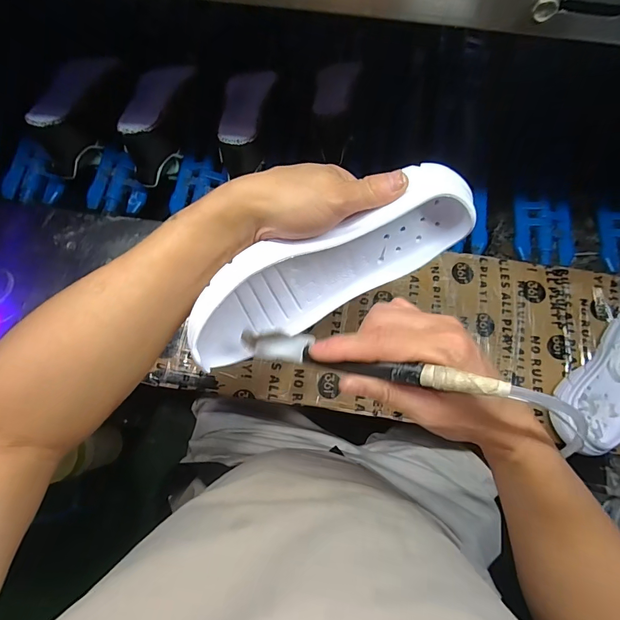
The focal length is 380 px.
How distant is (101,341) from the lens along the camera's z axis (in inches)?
10.45

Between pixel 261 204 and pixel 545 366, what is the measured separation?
47.8cm

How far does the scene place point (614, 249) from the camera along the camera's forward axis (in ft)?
2.099

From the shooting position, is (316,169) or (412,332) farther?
(316,169)

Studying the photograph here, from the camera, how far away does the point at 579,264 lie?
74.2 centimetres

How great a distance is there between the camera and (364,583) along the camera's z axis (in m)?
0.219

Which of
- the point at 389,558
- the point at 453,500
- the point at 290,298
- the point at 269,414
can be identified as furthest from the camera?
the point at 269,414

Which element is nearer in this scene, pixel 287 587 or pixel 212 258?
pixel 287 587

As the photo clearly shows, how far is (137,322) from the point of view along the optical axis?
0.908 feet

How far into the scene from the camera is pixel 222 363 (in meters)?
0.318

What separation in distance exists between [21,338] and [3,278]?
40.4cm

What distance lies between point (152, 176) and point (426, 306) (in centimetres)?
47.4

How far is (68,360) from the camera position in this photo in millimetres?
257

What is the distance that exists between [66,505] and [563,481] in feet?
3.923

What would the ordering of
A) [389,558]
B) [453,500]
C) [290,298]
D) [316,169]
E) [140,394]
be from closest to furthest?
[389,558] < [316,169] < [290,298] < [453,500] < [140,394]

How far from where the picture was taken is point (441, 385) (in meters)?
0.230

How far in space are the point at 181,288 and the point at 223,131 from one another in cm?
36.3

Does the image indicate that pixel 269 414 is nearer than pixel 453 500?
No

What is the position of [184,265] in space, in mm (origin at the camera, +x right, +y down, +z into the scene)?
(-91, -33, 277)

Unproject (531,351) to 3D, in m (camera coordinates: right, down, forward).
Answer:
(0.315, 0.058, 0.542)

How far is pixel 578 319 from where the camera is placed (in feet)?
1.829

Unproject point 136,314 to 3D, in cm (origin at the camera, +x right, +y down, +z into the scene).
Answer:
(-12.4, 0.3, 27.3)

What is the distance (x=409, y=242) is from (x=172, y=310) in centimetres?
21.2
